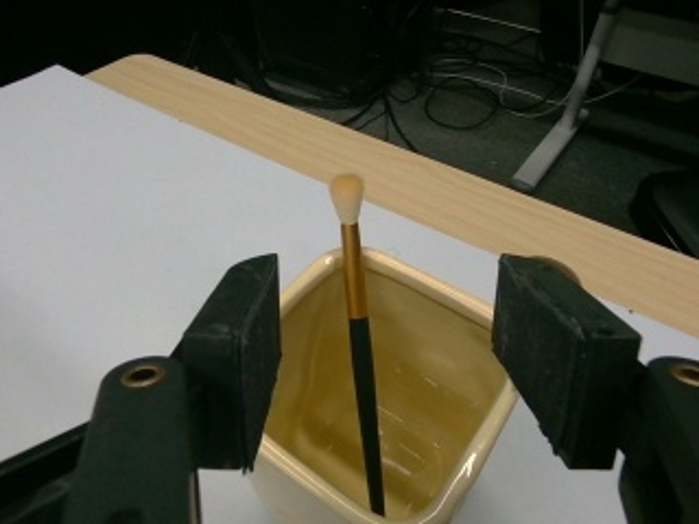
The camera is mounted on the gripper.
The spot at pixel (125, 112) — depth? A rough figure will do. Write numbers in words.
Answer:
forty-five centimetres
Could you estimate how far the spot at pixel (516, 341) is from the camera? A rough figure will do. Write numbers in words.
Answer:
nine centimetres
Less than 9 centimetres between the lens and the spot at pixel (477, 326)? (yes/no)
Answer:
no
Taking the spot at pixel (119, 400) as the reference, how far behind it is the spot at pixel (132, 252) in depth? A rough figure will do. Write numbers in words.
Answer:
twenty-seven centimetres
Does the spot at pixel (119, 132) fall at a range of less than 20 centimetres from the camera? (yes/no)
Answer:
no
